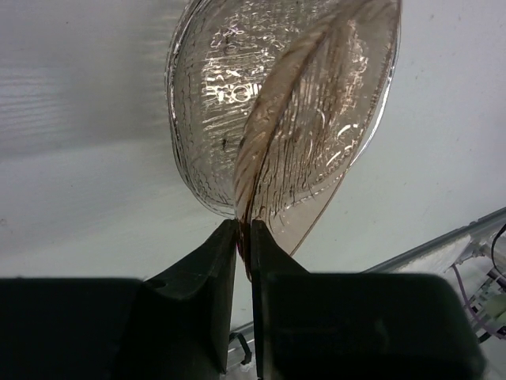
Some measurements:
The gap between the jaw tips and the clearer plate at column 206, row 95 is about 2.8 in.
